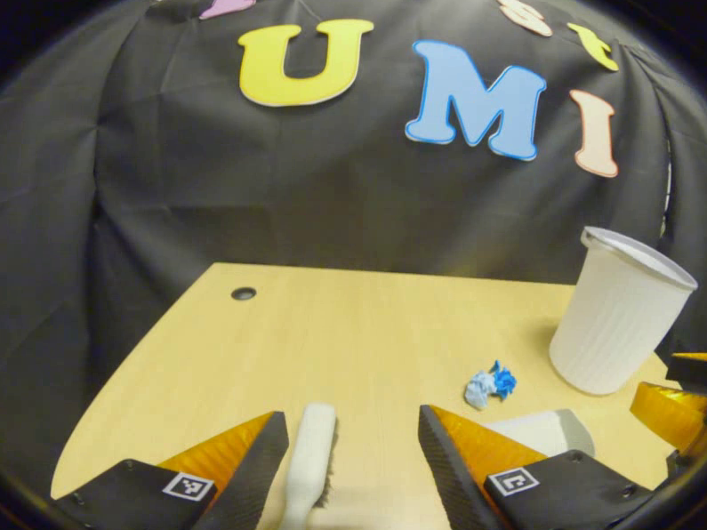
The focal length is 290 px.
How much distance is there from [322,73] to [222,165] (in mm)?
348

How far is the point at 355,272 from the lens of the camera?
2.369 ft

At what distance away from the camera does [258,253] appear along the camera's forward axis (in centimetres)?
68.3

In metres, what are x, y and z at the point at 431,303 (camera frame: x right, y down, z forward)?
(0.175, 0.096, 0.606)

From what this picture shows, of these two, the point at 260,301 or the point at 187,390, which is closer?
the point at 187,390

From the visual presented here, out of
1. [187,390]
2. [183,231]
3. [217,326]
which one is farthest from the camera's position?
[183,231]

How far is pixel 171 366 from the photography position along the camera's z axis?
13.45 inches

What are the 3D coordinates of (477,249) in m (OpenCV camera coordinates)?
(0.325, -0.050, 0.691)

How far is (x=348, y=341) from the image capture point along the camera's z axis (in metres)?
0.463

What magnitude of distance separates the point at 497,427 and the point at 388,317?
0.313 m

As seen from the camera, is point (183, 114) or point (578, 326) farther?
point (183, 114)

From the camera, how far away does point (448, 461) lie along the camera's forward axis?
0.078 m

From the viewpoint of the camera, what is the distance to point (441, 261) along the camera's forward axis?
0.704 m

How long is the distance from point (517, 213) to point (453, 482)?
2.466 ft

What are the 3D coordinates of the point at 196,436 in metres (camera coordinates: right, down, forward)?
(-0.193, 0.233, 0.243)

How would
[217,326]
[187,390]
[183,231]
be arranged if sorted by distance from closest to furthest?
[187,390] → [217,326] → [183,231]

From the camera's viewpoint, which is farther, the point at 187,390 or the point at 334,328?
the point at 334,328

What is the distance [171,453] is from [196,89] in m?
0.843

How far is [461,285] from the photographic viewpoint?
0.708 metres

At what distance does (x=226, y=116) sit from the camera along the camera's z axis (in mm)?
542

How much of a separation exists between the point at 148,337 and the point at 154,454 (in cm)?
25.9

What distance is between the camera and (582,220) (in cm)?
65.6

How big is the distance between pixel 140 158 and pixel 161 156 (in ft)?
0.261
